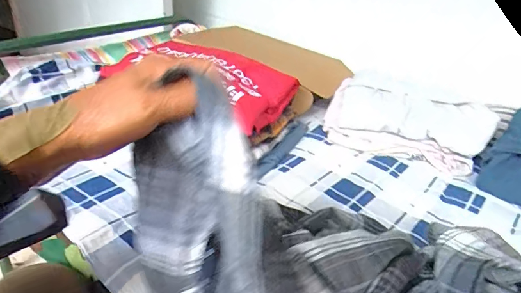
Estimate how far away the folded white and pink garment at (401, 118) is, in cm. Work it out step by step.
Edge pixels: (331, 99), (489, 141)
Physical size ~ 34.7 cm
Apparent size = sqrt((489 - 331)**2 + (141 - 99)**2) = 163 px
Focal length ~ 390 px
Depth = focal length * physical size / apparent size = 390 * 34.7 / 163 = 83.0 cm
